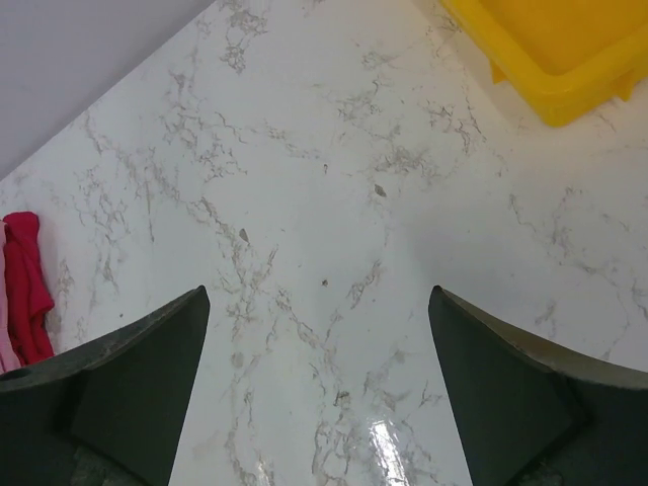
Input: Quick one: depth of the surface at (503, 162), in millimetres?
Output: Estimated at 259 mm.
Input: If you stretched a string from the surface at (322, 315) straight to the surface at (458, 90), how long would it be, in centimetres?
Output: Around 19.3 cm.
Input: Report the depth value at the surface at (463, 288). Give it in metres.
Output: It's 0.250 m away.
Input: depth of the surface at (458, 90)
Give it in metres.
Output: The depth is 0.289 m.
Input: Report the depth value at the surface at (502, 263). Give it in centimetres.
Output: I'd estimate 24.3 cm.
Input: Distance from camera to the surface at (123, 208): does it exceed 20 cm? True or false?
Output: true
